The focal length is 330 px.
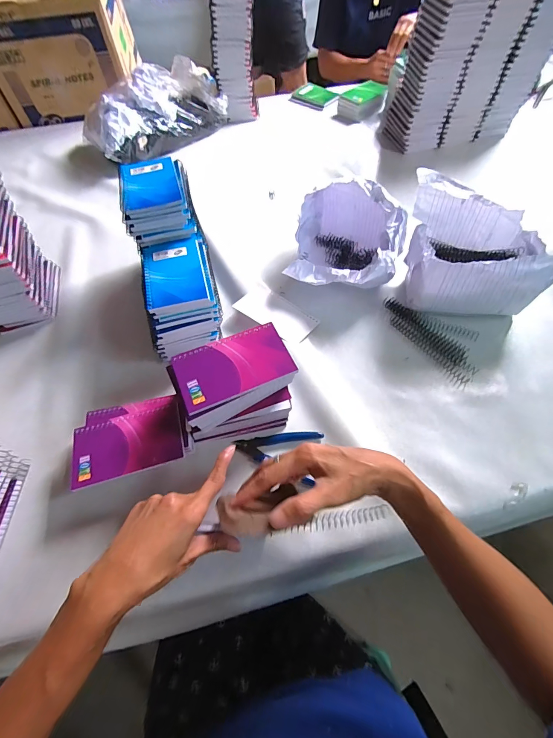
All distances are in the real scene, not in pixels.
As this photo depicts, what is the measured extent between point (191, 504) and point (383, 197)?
53.2 centimetres

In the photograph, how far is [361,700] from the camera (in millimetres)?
372

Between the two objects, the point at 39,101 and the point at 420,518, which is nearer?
the point at 420,518

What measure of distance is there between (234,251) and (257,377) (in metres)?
0.362

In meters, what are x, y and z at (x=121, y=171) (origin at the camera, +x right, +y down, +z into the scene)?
(-0.243, -0.310, 0.525)

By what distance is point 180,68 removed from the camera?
0.894 m

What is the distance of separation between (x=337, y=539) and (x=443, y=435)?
0.199 metres

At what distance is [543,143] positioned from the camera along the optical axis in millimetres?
856

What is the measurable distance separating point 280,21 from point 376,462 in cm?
246.8

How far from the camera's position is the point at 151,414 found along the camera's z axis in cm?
43.5

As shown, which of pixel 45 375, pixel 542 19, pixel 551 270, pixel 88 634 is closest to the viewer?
pixel 88 634

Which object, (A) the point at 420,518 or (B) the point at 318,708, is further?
(B) the point at 318,708

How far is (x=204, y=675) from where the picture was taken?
1.393 ft

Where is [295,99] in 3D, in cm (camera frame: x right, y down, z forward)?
(6.1, -85.2, 105.6)

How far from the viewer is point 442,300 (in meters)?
0.512

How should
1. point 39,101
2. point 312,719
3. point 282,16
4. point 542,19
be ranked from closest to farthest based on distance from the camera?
point 312,719
point 542,19
point 39,101
point 282,16

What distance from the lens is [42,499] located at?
0.426 meters

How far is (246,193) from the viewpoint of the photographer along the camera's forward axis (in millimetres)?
780

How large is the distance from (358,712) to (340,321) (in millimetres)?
495

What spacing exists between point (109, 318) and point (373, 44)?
4.709ft

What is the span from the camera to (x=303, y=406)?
18.70 inches

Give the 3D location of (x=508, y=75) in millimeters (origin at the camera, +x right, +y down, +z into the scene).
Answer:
(536, -675, 769)

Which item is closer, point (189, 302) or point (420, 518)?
point (420, 518)
